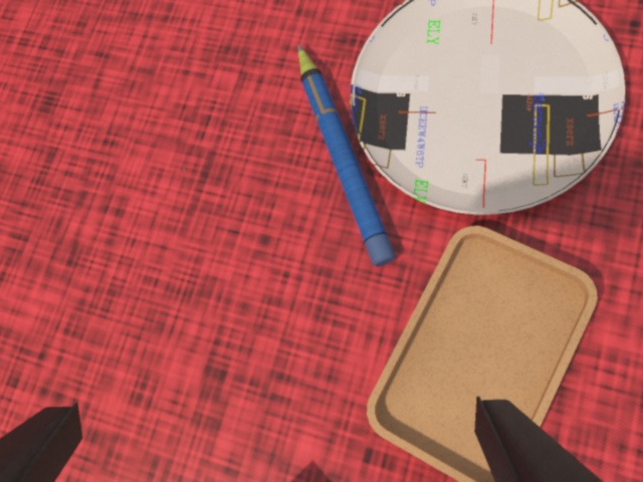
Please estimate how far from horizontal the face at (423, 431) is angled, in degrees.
0
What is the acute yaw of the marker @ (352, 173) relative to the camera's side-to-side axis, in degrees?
71
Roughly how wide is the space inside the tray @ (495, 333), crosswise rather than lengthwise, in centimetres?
6.4
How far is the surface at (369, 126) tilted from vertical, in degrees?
58
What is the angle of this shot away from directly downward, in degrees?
19
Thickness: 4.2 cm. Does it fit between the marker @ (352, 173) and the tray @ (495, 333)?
No
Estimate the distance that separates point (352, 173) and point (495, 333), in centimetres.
10.7
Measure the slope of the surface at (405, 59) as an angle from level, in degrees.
0
